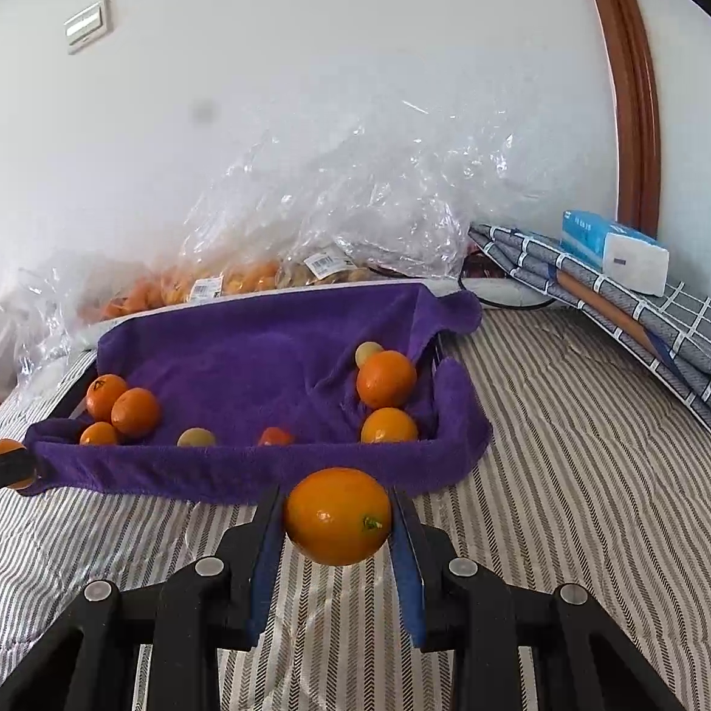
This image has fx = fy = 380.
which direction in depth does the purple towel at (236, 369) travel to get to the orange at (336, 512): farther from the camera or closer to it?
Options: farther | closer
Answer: closer
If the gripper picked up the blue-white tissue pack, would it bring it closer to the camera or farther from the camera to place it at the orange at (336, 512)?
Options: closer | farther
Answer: closer
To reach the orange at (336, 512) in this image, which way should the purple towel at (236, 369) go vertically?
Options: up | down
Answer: down
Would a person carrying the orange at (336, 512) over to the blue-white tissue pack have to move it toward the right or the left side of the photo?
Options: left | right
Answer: right
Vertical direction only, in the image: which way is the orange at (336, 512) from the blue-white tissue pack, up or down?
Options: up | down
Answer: down
